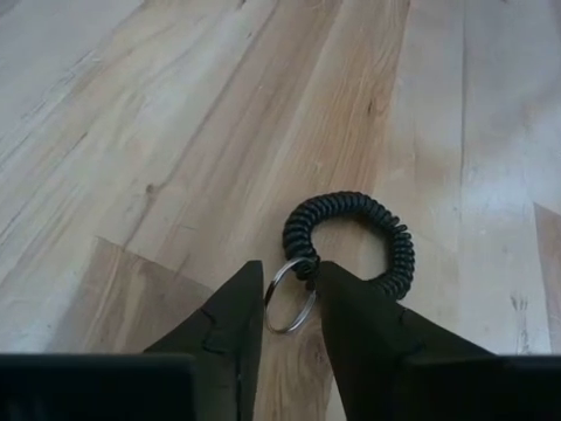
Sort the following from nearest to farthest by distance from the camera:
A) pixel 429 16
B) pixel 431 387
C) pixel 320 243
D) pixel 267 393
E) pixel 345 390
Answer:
pixel 431 387 → pixel 345 390 → pixel 267 393 → pixel 320 243 → pixel 429 16

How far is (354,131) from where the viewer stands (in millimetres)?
181

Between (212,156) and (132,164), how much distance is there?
0.097 ft

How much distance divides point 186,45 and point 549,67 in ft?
0.932

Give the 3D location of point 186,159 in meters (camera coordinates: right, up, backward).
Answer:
(-0.035, 0.019, -0.139)

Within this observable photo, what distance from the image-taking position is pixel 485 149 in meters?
0.213

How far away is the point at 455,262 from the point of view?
0.161 m

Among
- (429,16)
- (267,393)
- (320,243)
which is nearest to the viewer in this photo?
(267,393)

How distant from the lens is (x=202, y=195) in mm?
134

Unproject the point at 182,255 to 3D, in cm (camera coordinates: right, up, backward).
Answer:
(-3.2, -1.5, -12.0)

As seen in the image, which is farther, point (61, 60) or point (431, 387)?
point (61, 60)

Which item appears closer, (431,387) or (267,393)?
(431,387)

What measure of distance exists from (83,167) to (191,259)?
0.048 m

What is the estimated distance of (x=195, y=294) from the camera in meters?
0.115

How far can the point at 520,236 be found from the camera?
0.185m

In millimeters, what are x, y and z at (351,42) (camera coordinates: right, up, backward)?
(40, 96, -220)

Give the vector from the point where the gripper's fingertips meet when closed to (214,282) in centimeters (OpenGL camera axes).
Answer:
(-2.5, -0.3, -1.0)

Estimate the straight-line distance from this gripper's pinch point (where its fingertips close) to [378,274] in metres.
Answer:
0.047

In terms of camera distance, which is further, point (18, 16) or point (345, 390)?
point (18, 16)

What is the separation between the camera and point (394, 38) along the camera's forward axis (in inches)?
9.48

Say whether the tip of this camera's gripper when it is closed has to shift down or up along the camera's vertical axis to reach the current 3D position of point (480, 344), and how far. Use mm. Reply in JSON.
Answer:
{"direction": "down", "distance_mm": 30}

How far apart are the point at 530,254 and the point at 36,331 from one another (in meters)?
0.199

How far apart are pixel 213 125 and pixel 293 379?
9.9cm

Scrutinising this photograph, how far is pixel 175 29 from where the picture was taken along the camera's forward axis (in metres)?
0.174

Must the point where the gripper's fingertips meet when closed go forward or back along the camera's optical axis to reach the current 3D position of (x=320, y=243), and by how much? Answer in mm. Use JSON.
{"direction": "forward", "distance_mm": 31}

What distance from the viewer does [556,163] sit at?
231 mm
